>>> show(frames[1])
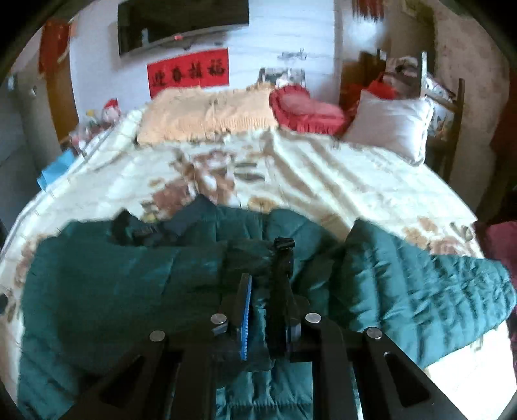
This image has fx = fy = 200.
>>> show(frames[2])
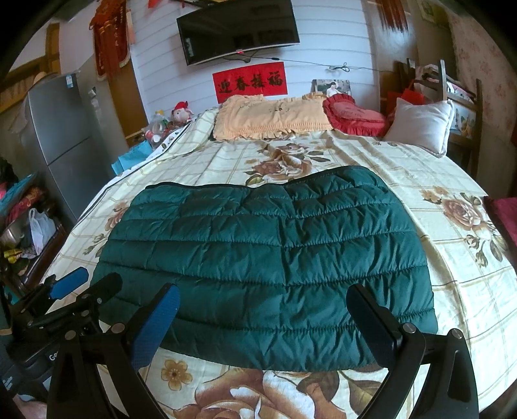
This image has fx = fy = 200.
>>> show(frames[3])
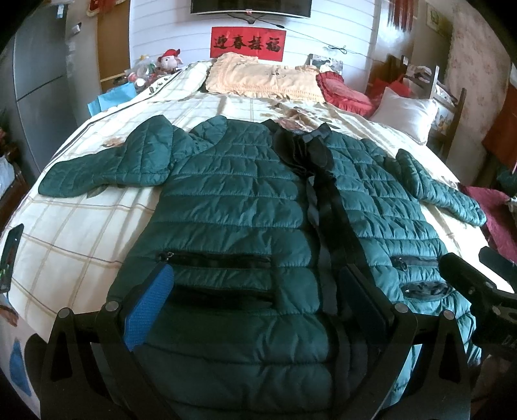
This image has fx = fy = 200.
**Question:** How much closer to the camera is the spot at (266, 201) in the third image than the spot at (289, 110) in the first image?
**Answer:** 51.4 centimeters.

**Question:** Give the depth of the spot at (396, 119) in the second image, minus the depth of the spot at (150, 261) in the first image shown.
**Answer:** 58.3 centimeters.

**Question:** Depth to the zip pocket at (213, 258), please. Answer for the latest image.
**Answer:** Approx. 18.6 centimeters.

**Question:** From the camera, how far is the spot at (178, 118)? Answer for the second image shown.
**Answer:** Approx. 116.3 centimeters.

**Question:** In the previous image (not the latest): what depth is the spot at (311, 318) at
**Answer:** Approx. 14.2 centimeters.

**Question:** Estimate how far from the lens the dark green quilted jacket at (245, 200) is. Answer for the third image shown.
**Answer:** Approx. 24.4 centimeters.

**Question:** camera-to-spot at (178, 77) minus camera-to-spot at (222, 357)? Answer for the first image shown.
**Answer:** Approx. 75.2 centimeters.

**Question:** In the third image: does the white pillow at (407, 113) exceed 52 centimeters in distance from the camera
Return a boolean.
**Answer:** True

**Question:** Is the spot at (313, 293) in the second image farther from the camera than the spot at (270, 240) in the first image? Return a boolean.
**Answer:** False

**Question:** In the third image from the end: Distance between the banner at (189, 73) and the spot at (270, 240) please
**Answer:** Approx. 113.7 centimeters.

